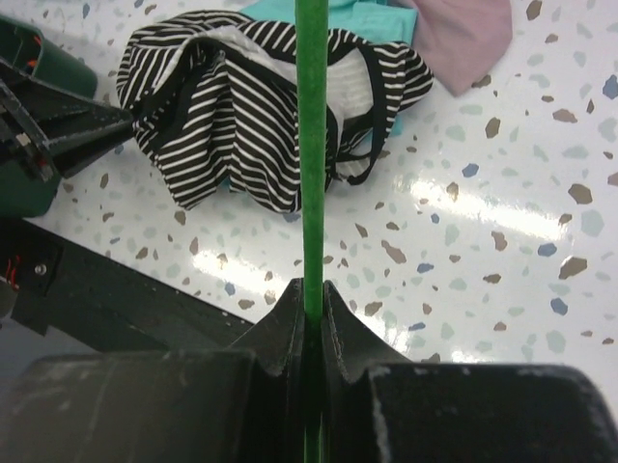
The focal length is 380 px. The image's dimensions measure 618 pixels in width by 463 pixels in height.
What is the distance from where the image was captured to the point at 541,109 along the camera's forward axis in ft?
1.16

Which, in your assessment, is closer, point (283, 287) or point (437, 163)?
point (437, 163)

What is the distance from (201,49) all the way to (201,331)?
29.2 centimetres

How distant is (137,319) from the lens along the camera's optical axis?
0.46 metres

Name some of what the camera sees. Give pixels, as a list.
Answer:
- thin green hanger [312, 145]

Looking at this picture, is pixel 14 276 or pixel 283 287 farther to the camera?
pixel 14 276

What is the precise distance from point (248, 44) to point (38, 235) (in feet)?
1.32

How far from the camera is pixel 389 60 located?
0.32m

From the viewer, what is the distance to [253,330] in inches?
3.56

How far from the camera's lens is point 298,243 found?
16.16 inches

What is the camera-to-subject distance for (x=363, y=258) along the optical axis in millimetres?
390

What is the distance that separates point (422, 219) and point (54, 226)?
479 mm

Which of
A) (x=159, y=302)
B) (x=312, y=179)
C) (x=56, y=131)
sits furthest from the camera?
(x=159, y=302)

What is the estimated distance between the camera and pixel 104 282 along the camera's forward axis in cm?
47.5

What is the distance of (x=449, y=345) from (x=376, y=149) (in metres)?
0.20

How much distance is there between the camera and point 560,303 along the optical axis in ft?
1.11

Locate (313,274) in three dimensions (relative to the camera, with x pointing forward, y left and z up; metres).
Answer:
(0.105, 0.001, -0.010)

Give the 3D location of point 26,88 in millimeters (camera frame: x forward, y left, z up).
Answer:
(320, 248, 127)
